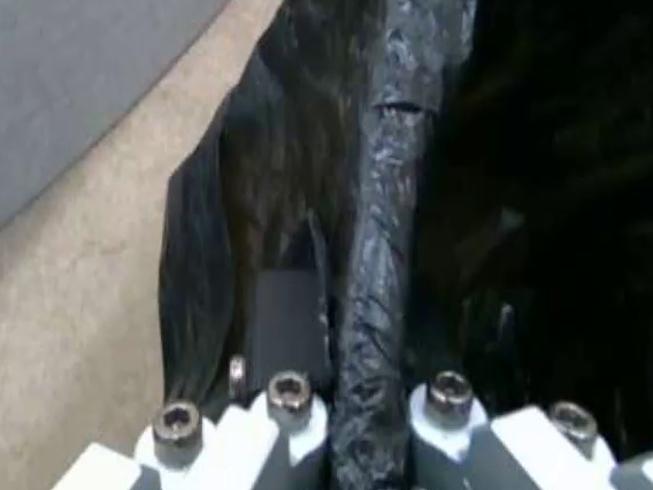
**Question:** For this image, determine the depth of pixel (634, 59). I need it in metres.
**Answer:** 0.192 m

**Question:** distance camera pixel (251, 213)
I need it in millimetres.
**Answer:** 150 mm

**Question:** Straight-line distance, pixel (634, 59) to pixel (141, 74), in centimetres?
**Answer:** 56.5 cm

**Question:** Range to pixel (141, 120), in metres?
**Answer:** 0.651 m

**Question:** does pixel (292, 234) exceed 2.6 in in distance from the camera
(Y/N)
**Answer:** Y

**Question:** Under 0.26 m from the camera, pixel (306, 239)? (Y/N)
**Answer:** Y

